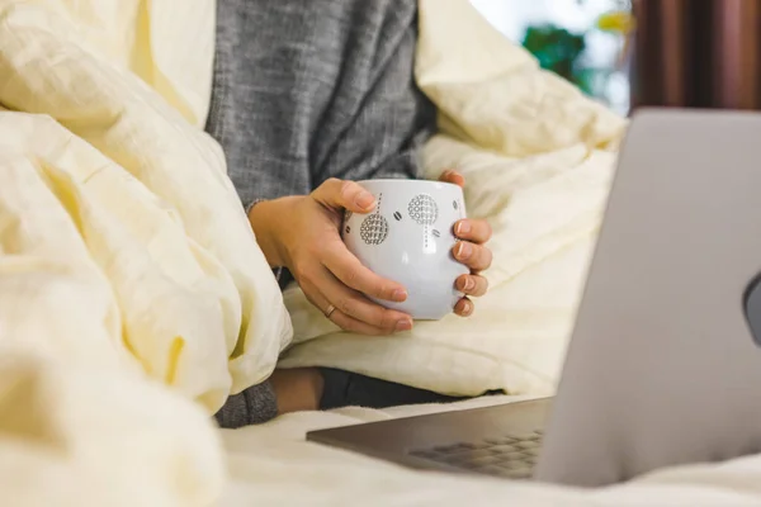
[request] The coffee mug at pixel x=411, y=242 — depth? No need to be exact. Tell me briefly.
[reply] The distance between the lens and the coffee mug at pixel x=411, y=242 is 102 cm.
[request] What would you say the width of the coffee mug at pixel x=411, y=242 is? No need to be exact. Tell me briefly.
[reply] Edge to edge, the coffee mug at pixel x=411, y=242 spans 10 cm.
